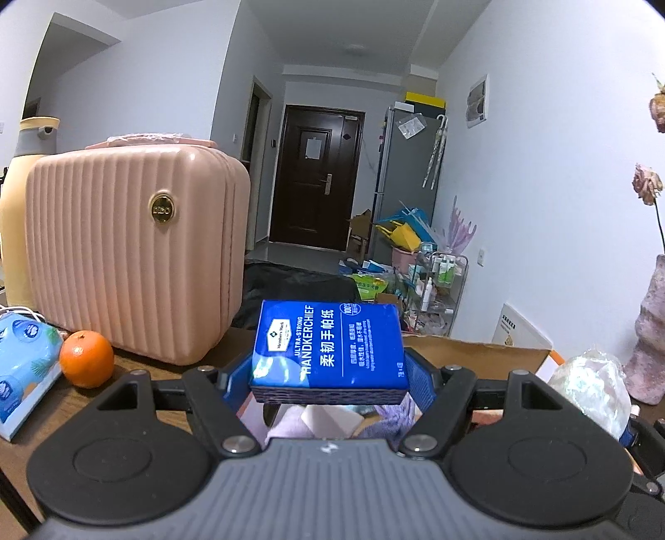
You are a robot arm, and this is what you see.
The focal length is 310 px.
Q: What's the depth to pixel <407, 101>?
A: 2619 millimeters
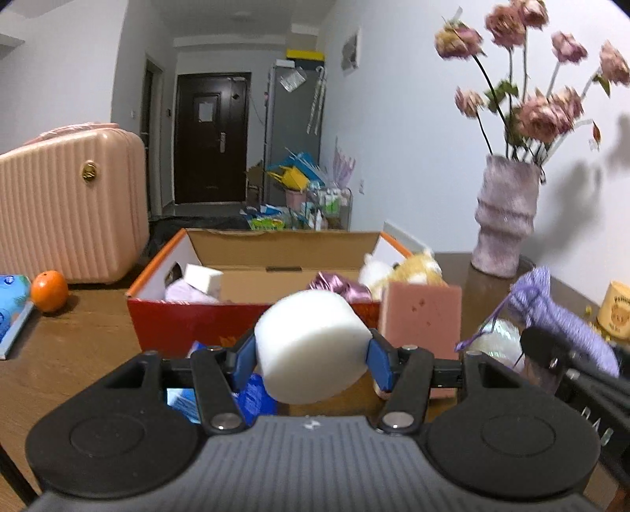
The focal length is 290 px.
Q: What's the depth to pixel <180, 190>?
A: 4307 millimeters
